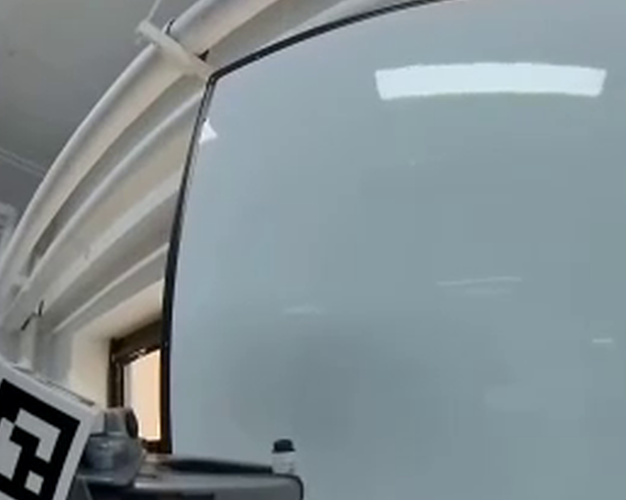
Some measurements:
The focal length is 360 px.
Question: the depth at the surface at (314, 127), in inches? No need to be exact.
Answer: About 20 in.

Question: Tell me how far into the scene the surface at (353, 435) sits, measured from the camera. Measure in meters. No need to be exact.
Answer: About 0.31 m.

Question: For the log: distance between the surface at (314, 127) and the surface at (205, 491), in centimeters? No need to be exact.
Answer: About 42 cm.

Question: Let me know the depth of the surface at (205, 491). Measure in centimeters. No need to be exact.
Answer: About 19 cm.

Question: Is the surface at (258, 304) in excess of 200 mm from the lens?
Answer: Yes.

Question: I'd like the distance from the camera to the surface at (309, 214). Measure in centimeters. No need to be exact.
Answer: About 44 cm.

